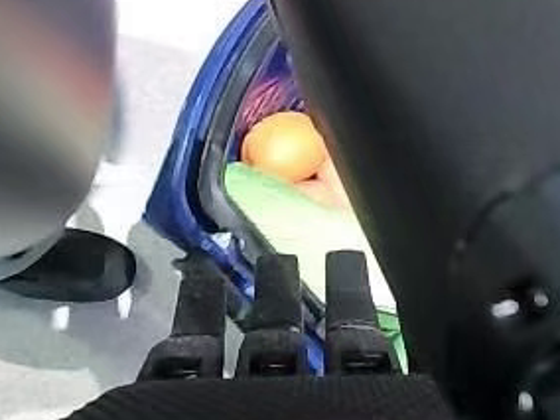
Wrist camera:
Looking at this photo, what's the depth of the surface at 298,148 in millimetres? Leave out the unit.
528
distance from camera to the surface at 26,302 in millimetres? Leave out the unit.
605
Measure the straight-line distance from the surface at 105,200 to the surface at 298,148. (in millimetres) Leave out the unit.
222
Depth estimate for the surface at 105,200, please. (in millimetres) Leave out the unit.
628
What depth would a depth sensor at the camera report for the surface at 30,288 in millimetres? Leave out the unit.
592
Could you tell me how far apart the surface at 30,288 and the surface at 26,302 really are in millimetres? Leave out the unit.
22
